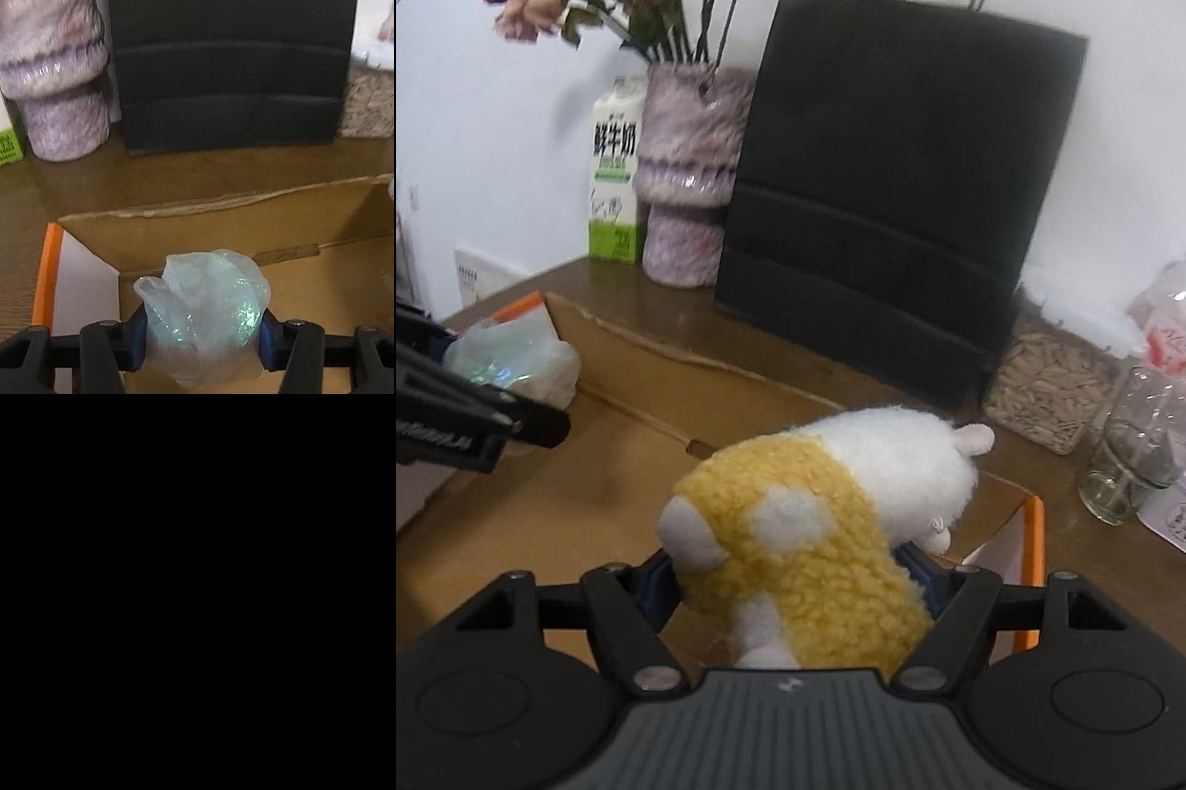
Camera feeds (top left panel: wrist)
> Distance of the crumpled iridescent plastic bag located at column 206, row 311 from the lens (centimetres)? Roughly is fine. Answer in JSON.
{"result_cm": 12}
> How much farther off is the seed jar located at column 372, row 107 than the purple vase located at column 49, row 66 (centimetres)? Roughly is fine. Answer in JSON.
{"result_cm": 8}
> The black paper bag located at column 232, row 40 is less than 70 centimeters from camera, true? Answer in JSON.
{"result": true}
